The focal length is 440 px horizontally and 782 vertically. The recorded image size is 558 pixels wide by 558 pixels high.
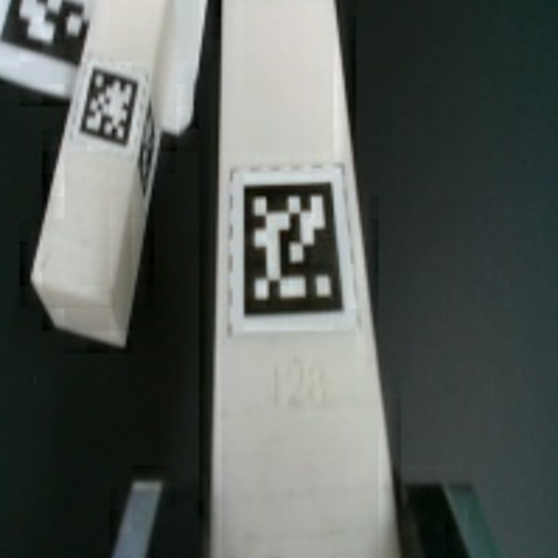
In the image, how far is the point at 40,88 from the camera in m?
0.22

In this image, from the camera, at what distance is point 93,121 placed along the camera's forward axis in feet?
0.61

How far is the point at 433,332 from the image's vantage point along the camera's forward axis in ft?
0.72

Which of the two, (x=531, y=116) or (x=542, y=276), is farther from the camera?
(x=531, y=116)

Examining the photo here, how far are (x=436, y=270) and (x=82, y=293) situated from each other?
0.543 ft

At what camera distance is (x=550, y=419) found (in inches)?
8.54

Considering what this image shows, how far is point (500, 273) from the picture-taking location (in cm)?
23.2

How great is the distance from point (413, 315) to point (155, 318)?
0.406ft

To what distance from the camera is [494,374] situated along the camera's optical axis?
0.22m

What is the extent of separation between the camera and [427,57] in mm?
259

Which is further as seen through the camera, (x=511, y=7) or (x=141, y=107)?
(x=511, y=7)

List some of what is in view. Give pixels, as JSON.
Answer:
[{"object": "white desk leg", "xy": [295, 309]}]

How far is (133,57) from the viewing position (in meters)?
0.20

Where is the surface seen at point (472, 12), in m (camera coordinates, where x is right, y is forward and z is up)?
(0.118, 0.273, 0.091)

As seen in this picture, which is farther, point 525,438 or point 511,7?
point 511,7

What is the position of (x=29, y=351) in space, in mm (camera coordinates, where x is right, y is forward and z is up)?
(-107, 189, -18)

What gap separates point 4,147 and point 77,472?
97mm

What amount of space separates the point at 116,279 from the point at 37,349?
1.84 inches
